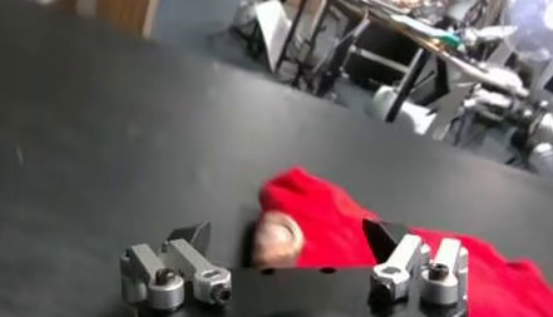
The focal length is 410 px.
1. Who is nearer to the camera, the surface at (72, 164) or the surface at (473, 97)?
the surface at (72, 164)
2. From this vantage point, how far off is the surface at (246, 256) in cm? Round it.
27 centimeters
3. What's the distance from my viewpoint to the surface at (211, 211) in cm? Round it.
29 centimeters
